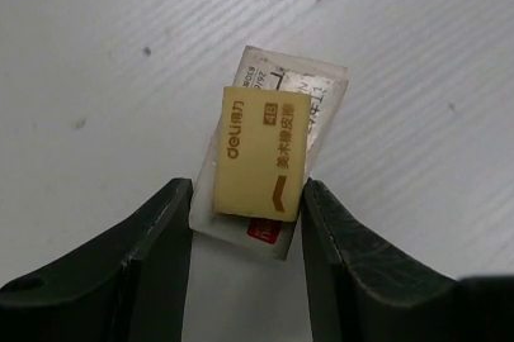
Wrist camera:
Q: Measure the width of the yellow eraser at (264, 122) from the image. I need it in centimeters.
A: Just about 2.2 cm.
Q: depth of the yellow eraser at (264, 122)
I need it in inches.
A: It's roughly 4.9 in from the lens.
